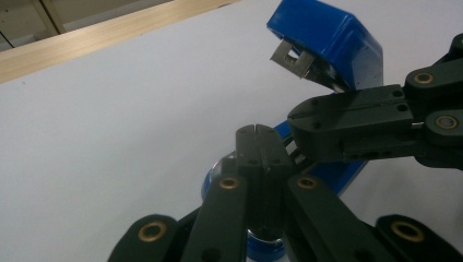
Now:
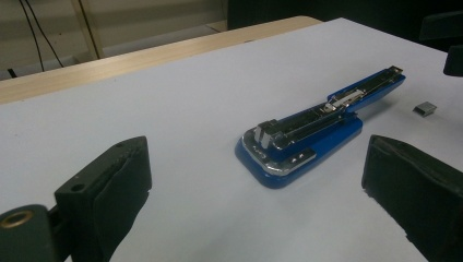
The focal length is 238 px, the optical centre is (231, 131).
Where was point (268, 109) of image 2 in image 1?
[251, 111]
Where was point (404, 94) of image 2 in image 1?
hidden
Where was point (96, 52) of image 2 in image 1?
[56, 29]
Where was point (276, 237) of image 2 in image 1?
out of view
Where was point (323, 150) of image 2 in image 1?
[338, 180]
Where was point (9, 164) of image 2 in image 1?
out of view
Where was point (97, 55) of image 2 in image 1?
[58, 32]
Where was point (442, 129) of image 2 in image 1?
out of view
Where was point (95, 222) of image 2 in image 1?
on the gripper
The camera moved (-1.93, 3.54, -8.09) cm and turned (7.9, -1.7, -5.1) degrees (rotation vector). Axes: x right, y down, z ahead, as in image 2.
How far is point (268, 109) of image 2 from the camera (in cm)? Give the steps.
Same point in image 1: (251, 111)
Lens distortion: small
Corrected for the turn = (251, 111) rotated by (-7.9, 1.7, 5.1) degrees = (258, 146)
Disparity in y = 146 - 109 = 37 px
Pixels from centre = 146 - 131 = 15 px
Depth = (focal length * move down - pixels from centre * move ahead) / disparity = (238 * 3.54 - 15 * (-8.09)) / 37 = (842.52 - (-121.35)) / 37 = 963.87 / 37 = 26.1 cm
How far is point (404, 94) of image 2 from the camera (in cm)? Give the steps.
Same point in image 1: hidden, so can't triangulate
Depth: about 30.7 cm
